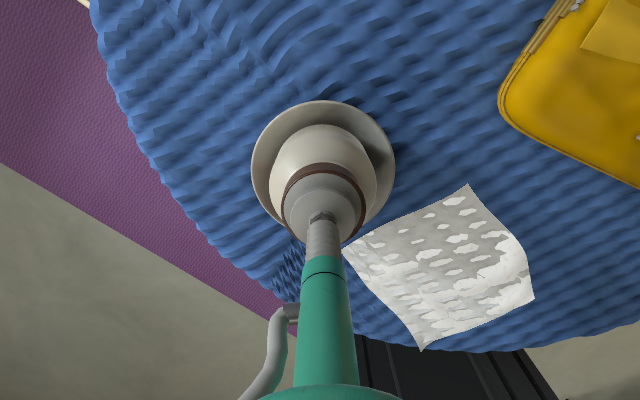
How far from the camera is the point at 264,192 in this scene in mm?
260

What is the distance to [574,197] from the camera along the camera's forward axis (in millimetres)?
287

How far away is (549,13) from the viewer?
215mm

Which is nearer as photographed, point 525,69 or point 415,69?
point 525,69

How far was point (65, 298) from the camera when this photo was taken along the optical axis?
1099mm

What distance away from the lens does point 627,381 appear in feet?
4.165

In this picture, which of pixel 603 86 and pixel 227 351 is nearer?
pixel 603 86

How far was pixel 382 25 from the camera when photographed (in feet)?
0.773

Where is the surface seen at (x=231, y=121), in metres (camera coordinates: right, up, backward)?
(-0.070, 0.062, -0.261)

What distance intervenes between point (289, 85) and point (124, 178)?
85.7 centimetres

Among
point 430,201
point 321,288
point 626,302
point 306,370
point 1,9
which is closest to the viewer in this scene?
point 306,370

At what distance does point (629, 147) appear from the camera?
226mm

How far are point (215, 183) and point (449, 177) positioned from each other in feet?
0.652

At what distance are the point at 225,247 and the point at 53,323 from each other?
48.80 inches

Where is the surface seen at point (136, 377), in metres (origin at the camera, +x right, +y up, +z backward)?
(-0.691, -0.668, -1.248)

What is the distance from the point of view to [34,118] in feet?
2.822

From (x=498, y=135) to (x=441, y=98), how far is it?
5.8 cm

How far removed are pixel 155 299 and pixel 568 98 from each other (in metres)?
1.203

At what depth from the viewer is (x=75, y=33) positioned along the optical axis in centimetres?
78.2

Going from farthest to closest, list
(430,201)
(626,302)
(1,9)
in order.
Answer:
(1,9)
(626,302)
(430,201)

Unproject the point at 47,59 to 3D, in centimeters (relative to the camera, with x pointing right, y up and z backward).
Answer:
(-66.1, 34.1, -80.4)

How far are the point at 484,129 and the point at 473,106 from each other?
2.1 centimetres

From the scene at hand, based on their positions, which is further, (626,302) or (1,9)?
(1,9)
